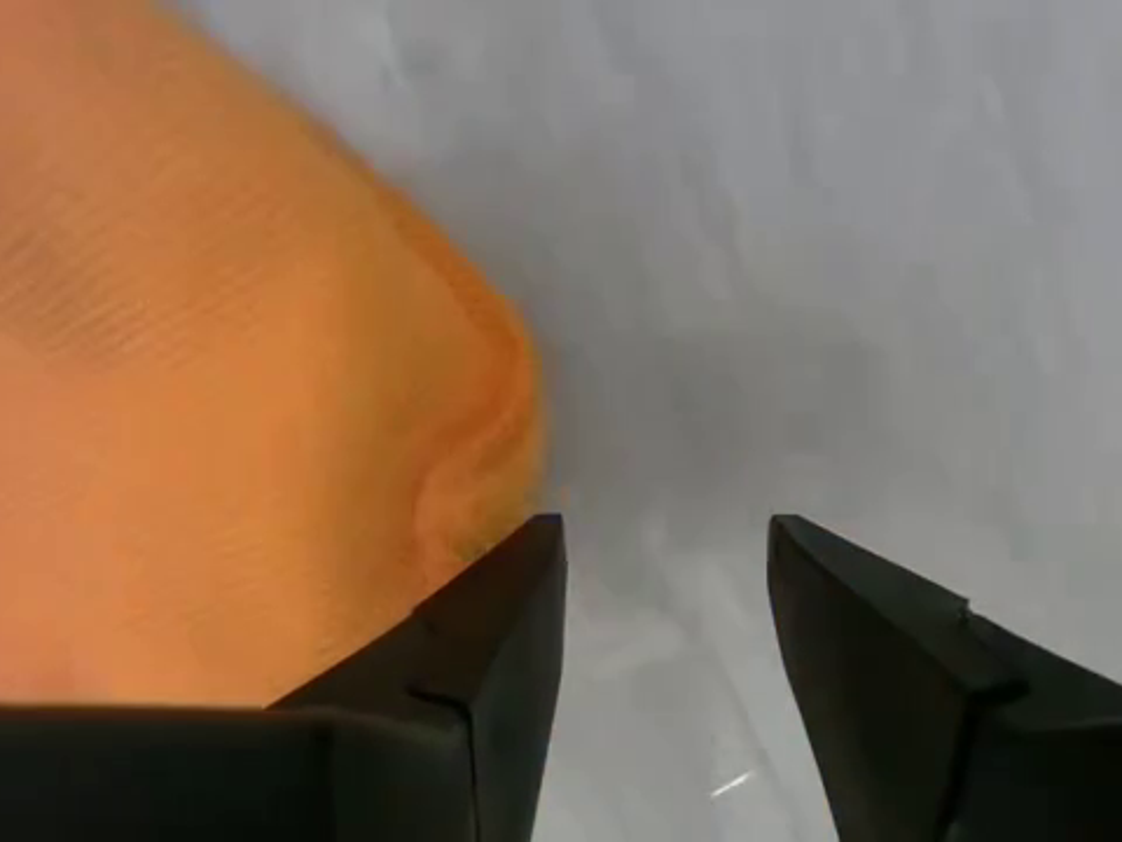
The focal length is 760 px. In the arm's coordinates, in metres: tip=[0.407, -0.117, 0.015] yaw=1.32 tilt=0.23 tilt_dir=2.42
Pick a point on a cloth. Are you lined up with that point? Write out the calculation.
Cloth: at (195, 419)
Where the gripper would land: (654, 525)
Error right in the image ≈ -0.068 m
Error up in the image ≈ 0.021 m
Image right, in the arm's axes = (cos(yaw), sin(yaw)) = (cos(1.32), sin(1.32)) = (0.248, 0.969)
Image up, in the arm's axes = (-sin(yaw), cos(yaw)) = (-0.969, 0.248)
Move = error right × image right + error up × image up = -0.068 × (0.248, 0.969) + 0.021 × (-0.969, 0.248) = (-0.037, -0.061) m
Goal = tip + move = (0.407, -0.117) + (-0.037, -0.061) = (0.370, -0.178) m
Length of the move = √((-0.037)² + (-0.061)²) = 0.071 m
Lined up (within 0.02 m)? 0.071 ≥ 0.02, so no
